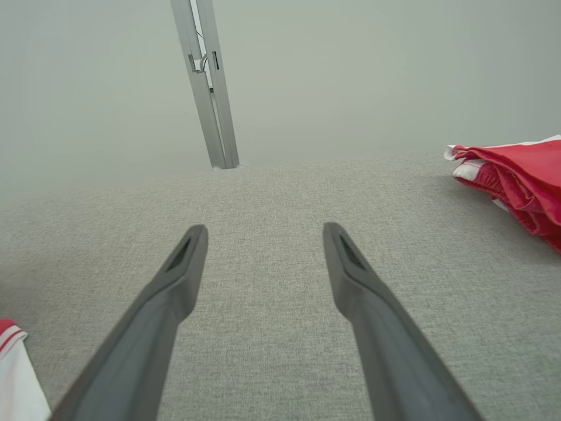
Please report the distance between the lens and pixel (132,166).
About 74.2 centimetres

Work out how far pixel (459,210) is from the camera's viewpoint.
About 29.5 centimetres

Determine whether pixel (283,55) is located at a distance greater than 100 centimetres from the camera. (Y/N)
N

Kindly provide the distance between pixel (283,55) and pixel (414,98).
About 30.8 centimetres

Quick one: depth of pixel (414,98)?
About 66.8 centimetres

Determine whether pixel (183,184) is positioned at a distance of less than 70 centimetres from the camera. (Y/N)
Y

